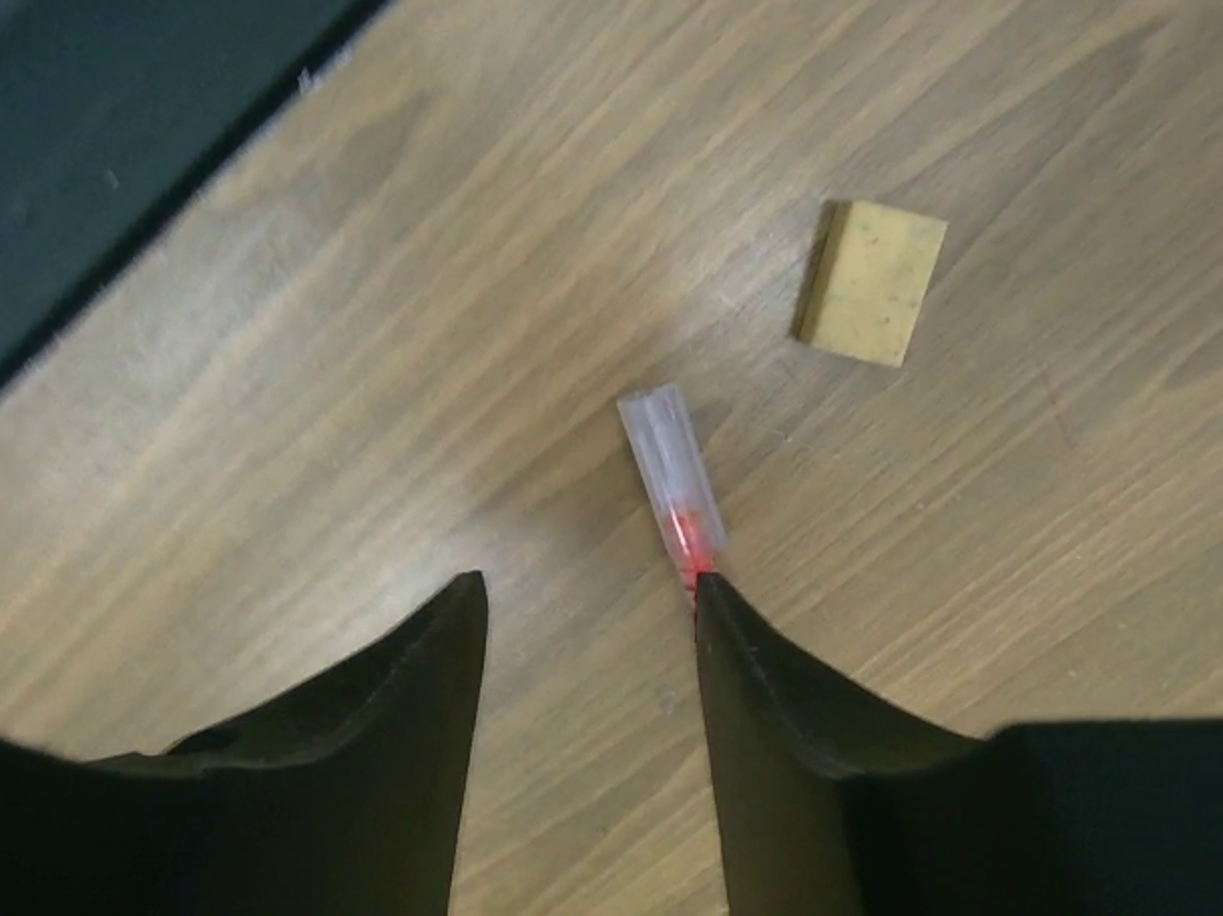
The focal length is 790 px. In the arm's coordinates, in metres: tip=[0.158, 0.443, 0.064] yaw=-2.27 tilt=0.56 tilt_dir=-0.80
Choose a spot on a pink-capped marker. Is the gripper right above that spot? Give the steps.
Pink-capped marker: at (657, 420)
Spot straight below the gripper: (583, 505)
Gap right in the picture ≈ 0.017 m
Gap up in the picture ≈ 0.021 m
Picture right, in the arm's axes = (cos(yaw), sin(yaw)) = (cos(-2.27), sin(-2.27)) = (-0.644, -0.765)
Picture up, in the arm's axes = (-sin(yaw), cos(yaw)) = (0.765, -0.644)
Move = gap right * picture right + gap up * picture up = 0.017 * (-0.644, -0.765) + 0.021 * (0.765, -0.644) = (0.005, -0.027) m
Goal = tip + move = (0.158, 0.443) + (0.005, -0.027) = (0.163, 0.416) m
Distance to move = sqrt(0.005^2 + (-0.027)^2) = 0.027 m
Lined up (within 0.02 m)? 0.027 >= 0.02, so no
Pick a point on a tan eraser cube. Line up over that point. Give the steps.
Tan eraser cube: at (880, 250)
Spot straight below the gripper: (583, 505)
Gap right in the picture ≈ 0.065 m
Gap up in the picture ≈ 0.060 m
Picture right, in the arm's axes = (cos(yaw), sin(yaw)) = (cos(-2.27), sin(-2.27)) = (-0.644, -0.765)
Picture up, in the arm's axes = (-sin(yaw), cos(yaw)) = (0.765, -0.644)
Move = gap right * picture right + gap up * picture up = 0.065 * (-0.644, -0.765) + 0.060 * (0.765, -0.644) = (0.004, -0.088) m
Goal = tip + move = (0.158, 0.443) + (0.004, -0.088) = (0.162, 0.355) m
Distance to move = sqrt(0.004^2 + (-0.088)^2) = 0.088 m
Lined up before moving (within 0.02 m)? 0.088 >= 0.02, so no
